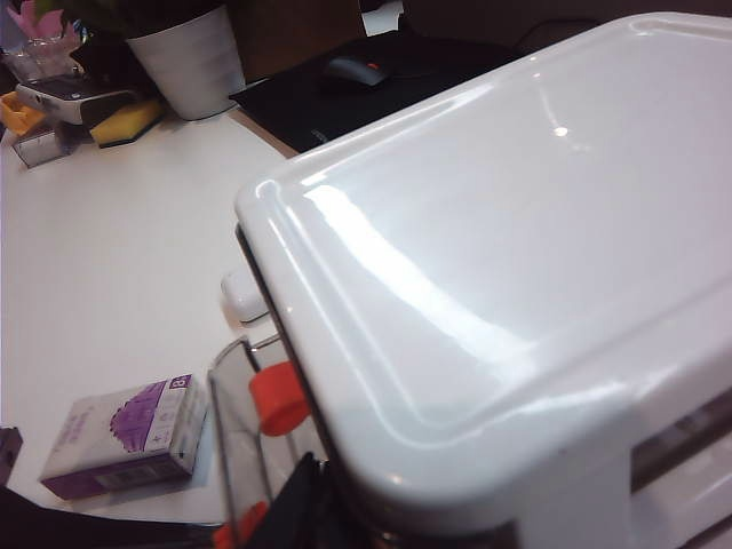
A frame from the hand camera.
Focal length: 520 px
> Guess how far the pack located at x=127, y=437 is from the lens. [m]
It's about 0.272 m away.
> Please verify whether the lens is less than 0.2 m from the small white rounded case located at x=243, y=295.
No
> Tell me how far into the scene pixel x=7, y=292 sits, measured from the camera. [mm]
That's 516 mm.
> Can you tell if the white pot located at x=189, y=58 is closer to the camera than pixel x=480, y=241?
No
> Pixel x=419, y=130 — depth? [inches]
Roughly 6.4 in.
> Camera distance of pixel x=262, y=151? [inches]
24.9 in from the camera.
